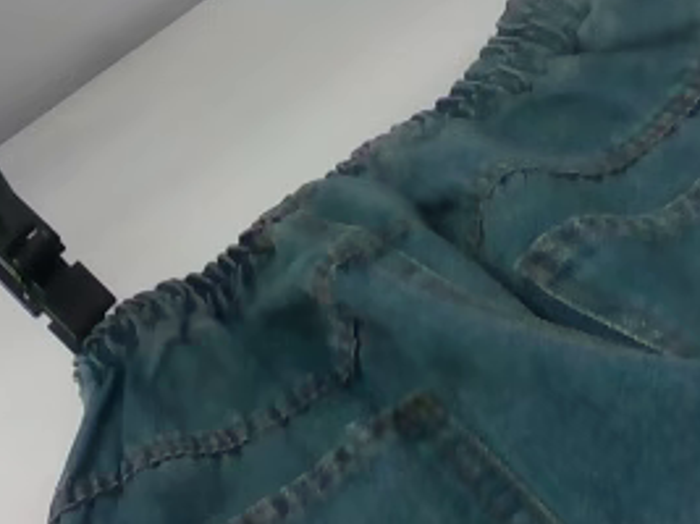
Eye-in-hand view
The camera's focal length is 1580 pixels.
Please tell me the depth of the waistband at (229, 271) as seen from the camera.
20.8 inches

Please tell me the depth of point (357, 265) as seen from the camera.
18.7 inches

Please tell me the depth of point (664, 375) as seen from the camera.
14.2 inches

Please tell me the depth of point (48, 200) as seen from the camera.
28.9 inches

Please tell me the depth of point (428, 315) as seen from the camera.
17.1 inches

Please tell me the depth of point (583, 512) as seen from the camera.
14.6 inches

